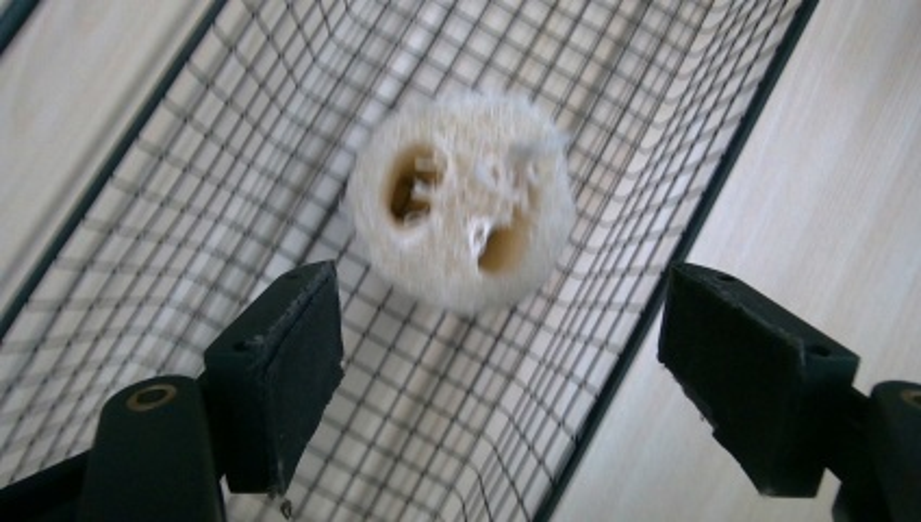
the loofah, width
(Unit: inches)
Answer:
Around 2.2 inches
